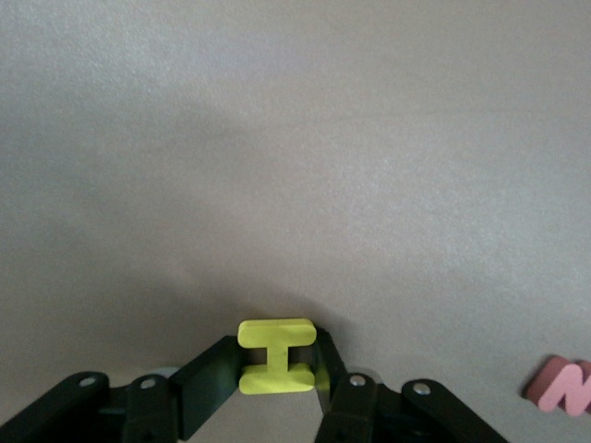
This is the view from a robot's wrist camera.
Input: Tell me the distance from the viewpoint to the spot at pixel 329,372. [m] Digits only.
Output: 0.122
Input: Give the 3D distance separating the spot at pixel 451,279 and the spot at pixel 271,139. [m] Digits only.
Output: 0.096
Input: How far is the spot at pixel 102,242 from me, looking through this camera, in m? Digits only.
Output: 0.141
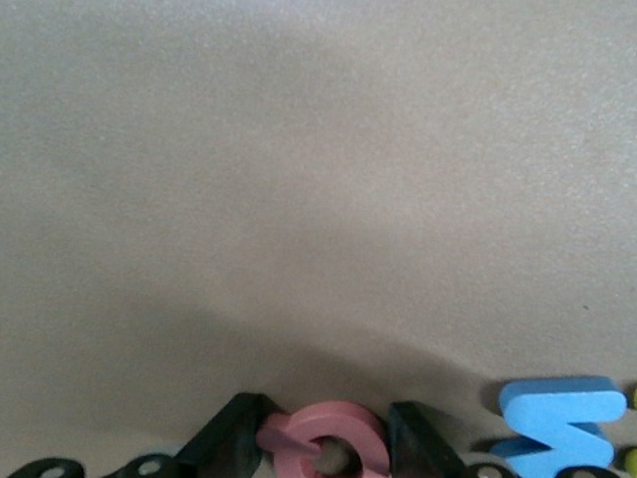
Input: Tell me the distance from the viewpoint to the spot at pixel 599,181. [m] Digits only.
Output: 0.127
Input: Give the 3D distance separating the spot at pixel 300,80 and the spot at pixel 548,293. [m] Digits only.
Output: 0.084
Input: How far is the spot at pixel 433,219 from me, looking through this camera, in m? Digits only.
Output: 0.134
